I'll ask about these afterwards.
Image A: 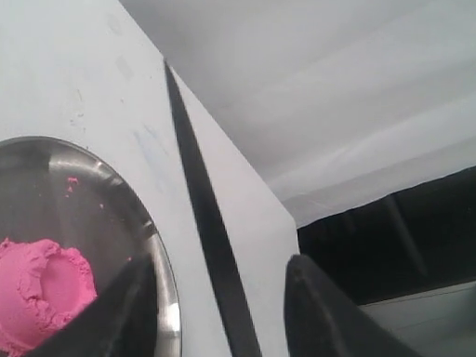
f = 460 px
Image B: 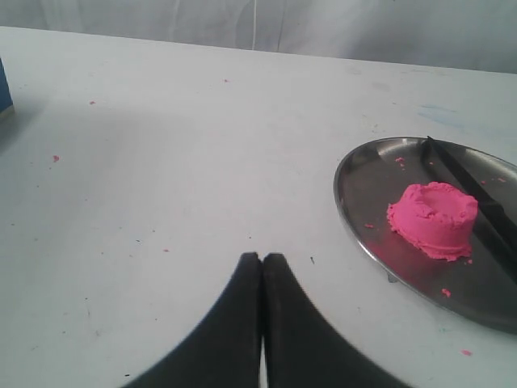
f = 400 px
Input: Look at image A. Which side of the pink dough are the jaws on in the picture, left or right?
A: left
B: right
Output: B
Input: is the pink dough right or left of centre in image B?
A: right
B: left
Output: A
